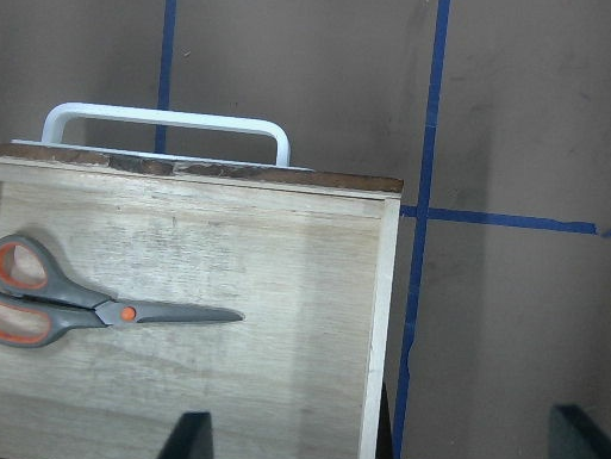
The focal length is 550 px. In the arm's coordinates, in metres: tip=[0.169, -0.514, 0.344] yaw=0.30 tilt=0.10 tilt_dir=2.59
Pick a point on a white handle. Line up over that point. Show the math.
White handle: at (64, 112)
Where the gripper would land: (376, 301)
Error right in the picture ≈ -0.210 m
Error up in the picture ≈ 0.131 m
Picture right, in the arm's axes = (cos(yaw), sin(yaw)) = (cos(0.30), sin(0.30)) = (0.955, 0.296)
Picture up, in the arm's axes = (-sin(yaw), cos(yaw)) = (-0.296, 0.955)
Move = error right · picture right + error up · picture up = -0.210 · (0.955, 0.296) + 0.131 · (-0.296, 0.955) = (-0.239, 0.063) m
Goal = tip + move = (0.169, -0.514) + (-0.239, 0.063) = (-0.070, -0.451) m
Distance to move = √((-0.239)² + 0.063²) = 0.247 m
Lined up already (within 0.02 m)? 0.247 ≥ 0.02, so no
